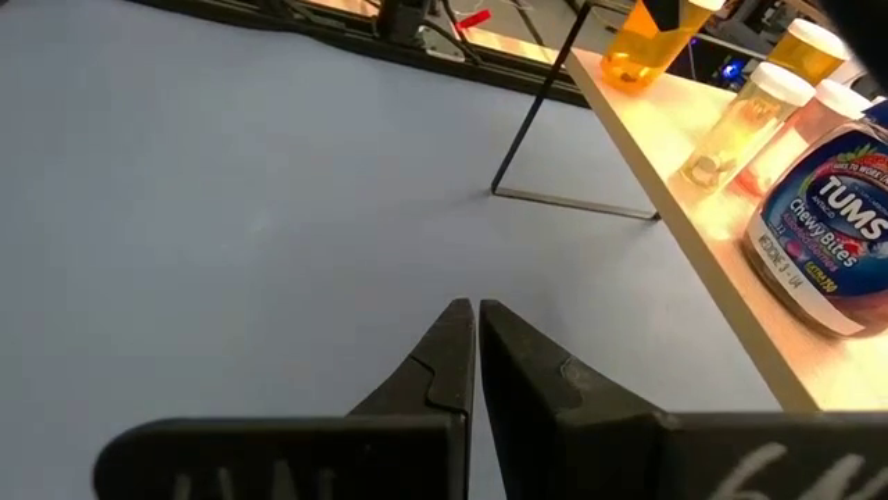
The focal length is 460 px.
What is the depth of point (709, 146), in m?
0.233
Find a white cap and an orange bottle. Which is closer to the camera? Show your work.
White cap: pixel (774, 78), depth ≈ 20.1 cm
Orange bottle: pixel (645, 47), depth ≈ 28.4 cm
Comparison: 20.1 < 28.4
Closer to the camera: white cap
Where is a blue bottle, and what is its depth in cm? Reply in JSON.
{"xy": [815, 240], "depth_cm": 17.7}
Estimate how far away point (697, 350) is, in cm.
37.1
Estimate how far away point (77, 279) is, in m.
0.256
